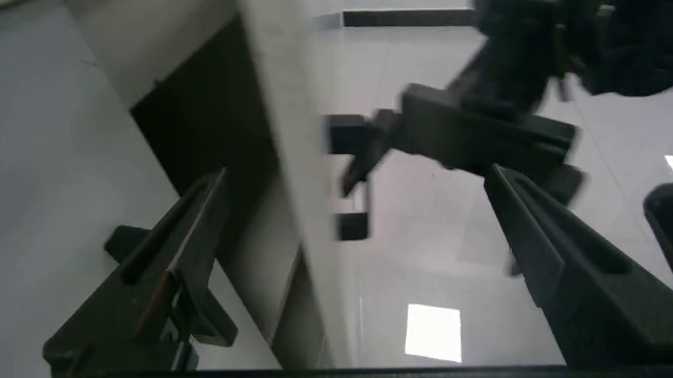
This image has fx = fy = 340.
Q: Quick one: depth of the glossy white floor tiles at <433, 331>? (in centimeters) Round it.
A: 75
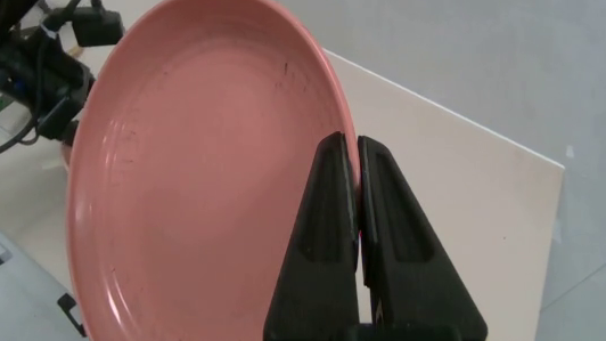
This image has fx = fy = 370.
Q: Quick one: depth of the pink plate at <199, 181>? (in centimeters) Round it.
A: 17
